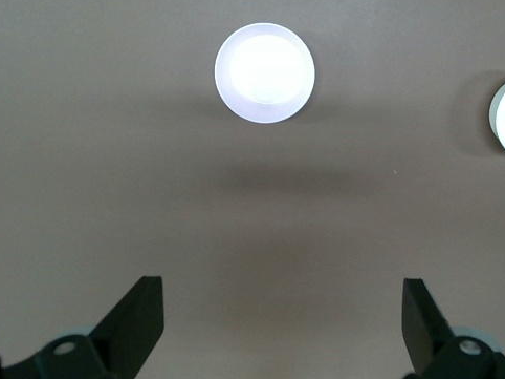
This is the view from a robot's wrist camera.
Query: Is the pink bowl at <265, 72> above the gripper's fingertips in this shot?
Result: Yes.
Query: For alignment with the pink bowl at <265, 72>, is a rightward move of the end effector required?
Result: no
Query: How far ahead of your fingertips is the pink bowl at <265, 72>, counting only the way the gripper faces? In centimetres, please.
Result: 38.3 centimetres along the approach axis.
